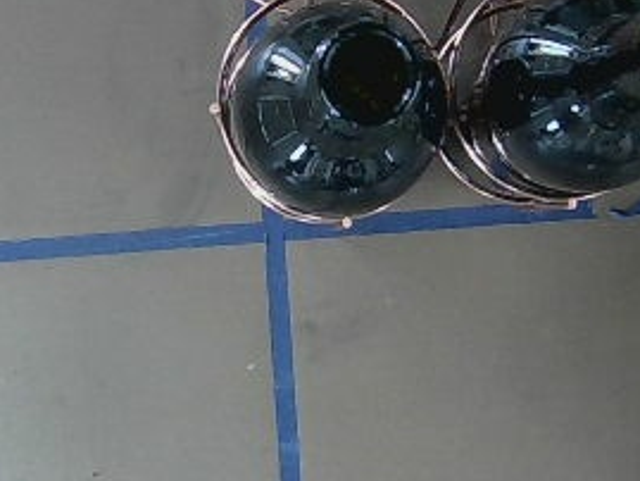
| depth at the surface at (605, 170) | 36.7 cm |
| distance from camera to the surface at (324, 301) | 52.3 cm |
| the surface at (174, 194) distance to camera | 52.1 cm |
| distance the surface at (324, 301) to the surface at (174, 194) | 8.7 cm |
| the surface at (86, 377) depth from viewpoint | 52.0 cm |
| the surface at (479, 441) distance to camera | 52.5 cm |
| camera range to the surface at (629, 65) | 30.2 cm |
